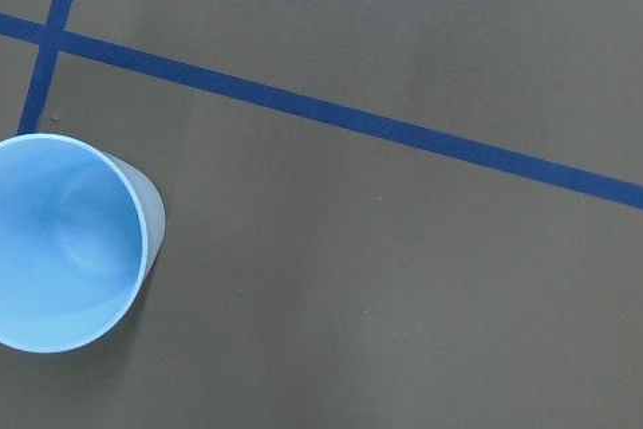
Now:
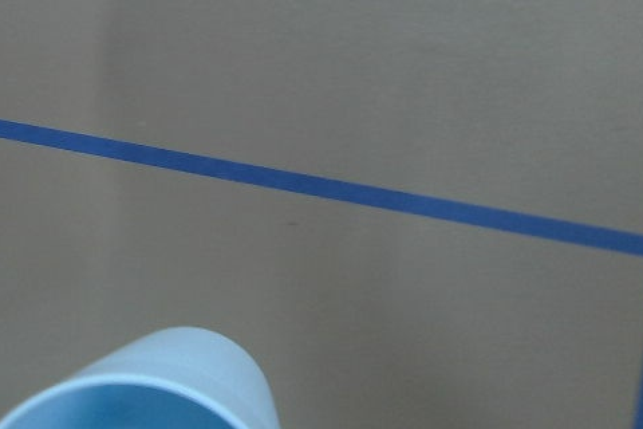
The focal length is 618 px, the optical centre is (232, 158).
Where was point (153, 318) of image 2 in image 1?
out of view
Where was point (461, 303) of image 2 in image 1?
out of view
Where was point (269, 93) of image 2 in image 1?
out of view
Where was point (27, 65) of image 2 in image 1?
out of view
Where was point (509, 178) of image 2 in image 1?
out of view
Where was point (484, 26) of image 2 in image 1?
out of view
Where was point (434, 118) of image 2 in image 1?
out of view
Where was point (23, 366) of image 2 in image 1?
out of view
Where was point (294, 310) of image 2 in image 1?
out of view
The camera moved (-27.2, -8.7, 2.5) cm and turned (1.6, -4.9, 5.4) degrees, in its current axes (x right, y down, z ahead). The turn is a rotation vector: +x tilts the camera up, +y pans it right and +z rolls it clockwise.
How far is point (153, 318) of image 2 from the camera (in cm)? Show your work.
Same point in image 1: out of view, so can't triangulate
Estimated depth ≈ 33.0 cm
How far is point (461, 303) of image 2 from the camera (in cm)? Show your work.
Same point in image 1: out of view, so can't triangulate
Estimated depth ≈ 30.2 cm
